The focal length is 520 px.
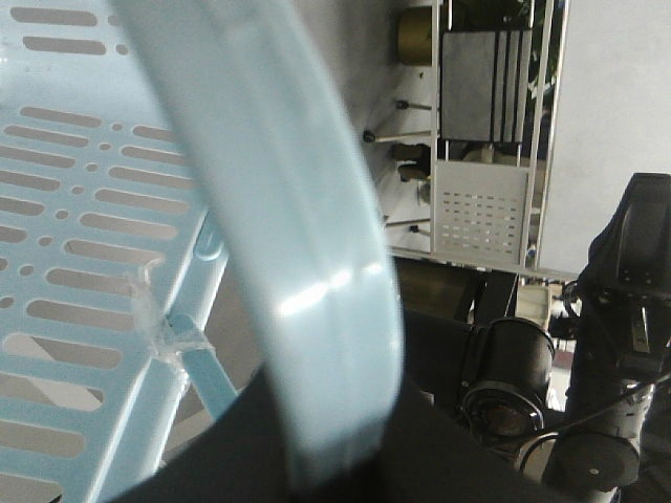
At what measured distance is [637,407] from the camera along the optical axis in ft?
1.233

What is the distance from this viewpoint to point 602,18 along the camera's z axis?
1.602m

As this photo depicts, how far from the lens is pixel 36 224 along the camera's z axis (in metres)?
0.274

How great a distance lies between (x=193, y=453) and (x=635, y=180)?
1.113 feet

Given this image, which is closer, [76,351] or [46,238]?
[76,351]

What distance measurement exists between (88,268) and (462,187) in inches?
76.91

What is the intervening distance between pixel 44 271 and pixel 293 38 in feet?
0.787

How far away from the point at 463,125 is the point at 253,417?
1.994 meters

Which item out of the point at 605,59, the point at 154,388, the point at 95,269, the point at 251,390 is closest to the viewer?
the point at 251,390

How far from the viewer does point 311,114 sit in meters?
0.062

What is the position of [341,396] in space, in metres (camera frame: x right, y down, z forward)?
(0.003, 0.021, 0.067)

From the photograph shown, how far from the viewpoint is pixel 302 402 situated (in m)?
0.065

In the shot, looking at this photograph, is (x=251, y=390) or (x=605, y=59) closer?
(x=251, y=390)

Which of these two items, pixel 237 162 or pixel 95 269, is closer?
pixel 237 162

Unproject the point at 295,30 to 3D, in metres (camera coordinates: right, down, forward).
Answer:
(-0.003, -0.025, 0.064)

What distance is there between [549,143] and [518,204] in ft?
0.897

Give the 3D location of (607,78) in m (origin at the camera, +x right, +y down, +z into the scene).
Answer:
(0.922, -0.498, 1.670)

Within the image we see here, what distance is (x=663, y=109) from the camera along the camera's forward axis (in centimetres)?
164.0

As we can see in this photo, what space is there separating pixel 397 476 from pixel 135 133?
30.1 cm

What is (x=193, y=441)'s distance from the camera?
7.5 cm

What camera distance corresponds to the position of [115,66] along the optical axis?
1.037ft

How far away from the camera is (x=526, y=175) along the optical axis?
194.0 cm

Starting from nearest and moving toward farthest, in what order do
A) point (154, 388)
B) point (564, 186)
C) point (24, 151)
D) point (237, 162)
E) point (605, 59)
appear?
point (237, 162) → point (154, 388) → point (24, 151) → point (605, 59) → point (564, 186)
